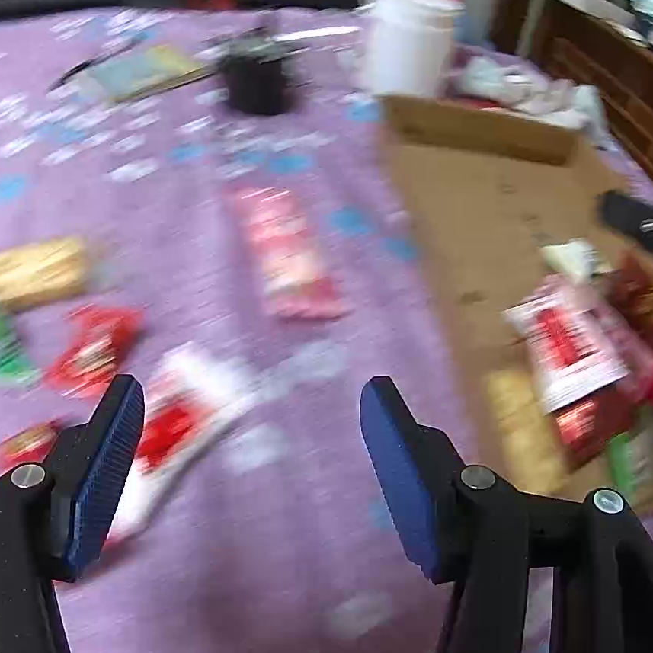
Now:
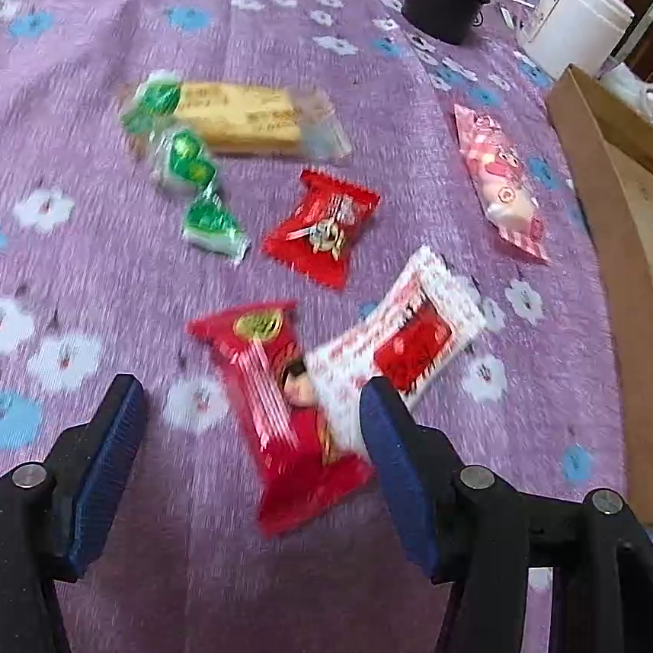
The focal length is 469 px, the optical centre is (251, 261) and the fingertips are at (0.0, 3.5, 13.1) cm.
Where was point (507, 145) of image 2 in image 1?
[291, 213]
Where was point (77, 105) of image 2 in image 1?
out of view
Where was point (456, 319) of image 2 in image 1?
[219, 401]
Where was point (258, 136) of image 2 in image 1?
[40, 289]
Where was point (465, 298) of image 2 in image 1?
[233, 377]
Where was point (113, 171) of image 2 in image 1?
out of view
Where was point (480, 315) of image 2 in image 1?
[254, 388]
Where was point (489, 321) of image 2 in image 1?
[267, 392]
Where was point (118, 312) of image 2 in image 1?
out of view
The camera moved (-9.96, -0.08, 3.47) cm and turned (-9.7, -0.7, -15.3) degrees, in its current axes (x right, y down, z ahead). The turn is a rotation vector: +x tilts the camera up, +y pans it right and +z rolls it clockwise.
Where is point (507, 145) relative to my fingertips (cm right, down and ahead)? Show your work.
Same point in image 1: (291, 213)
Lens distortion: too large to triangulate
Estimated depth ≈ 21.4 cm
Right of the camera ≈ 13.4 cm
Down from the camera ≈ -6.1 cm
From the fingertips = (right, down, depth) − fingertips = (13.4, -6.1, 21.4) − (0.0, 3.5, 13.1) = (13.4, -9.6, 8.3) cm
Is that point where the fingertips would close? no
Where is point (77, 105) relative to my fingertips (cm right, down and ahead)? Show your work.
Same point in image 1: out of view, so can't triangulate
Estimated depth ≈ 18.0 cm
Right of the camera ≈ -7.3 cm
Down from the camera ≈ -6.5 cm
From the fingertips = (right, down, depth) − fingertips = (-7.3, -6.5, 18.0) − (0.0, 3.5, 13.1) = (-7.3, -10.0, 4.9) cm
Is that point where the fingertips would close? no
